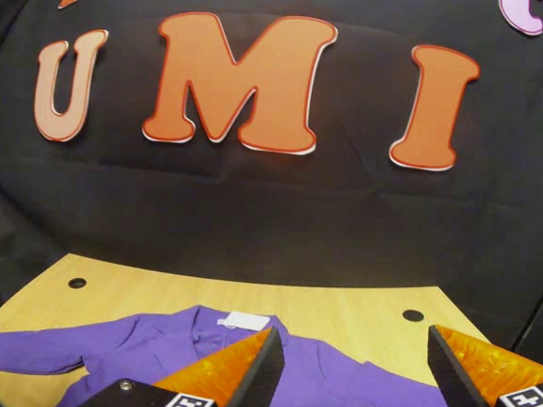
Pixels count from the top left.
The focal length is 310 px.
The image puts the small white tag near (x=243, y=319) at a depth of 22.4 in.
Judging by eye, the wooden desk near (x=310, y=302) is 26.2 in from the camera.
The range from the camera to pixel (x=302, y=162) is 22.9 in.
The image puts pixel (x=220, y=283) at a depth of 29.1 in.
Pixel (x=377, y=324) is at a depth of 22.3 in.
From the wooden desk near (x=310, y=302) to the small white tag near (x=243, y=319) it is 6.9 in.
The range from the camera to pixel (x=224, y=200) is 24.9 in.
